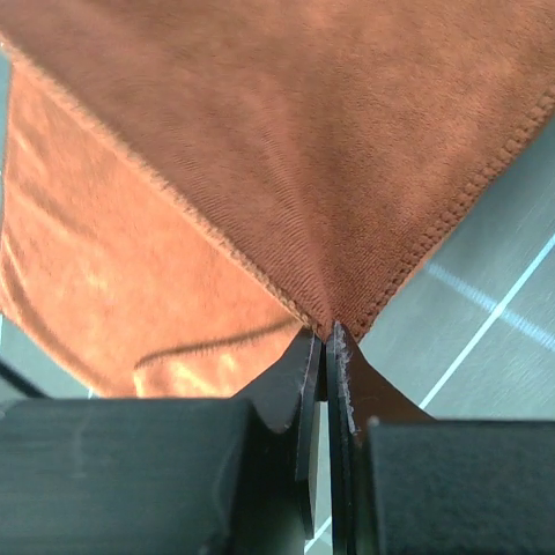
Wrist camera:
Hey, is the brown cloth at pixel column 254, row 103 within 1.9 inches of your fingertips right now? no
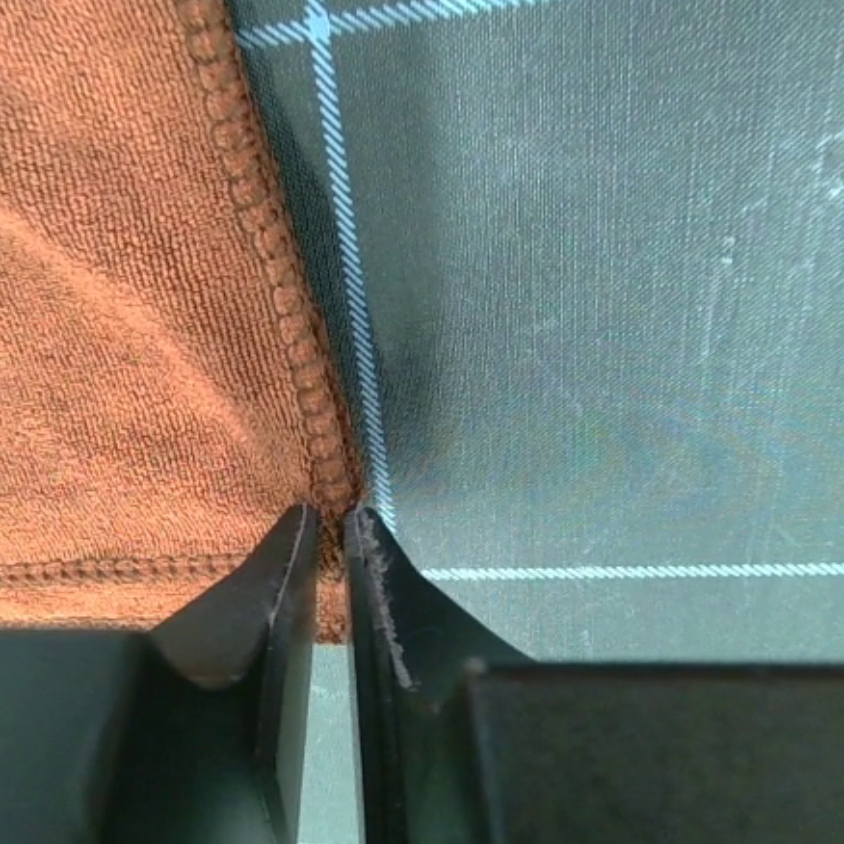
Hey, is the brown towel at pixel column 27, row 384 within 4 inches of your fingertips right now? yes
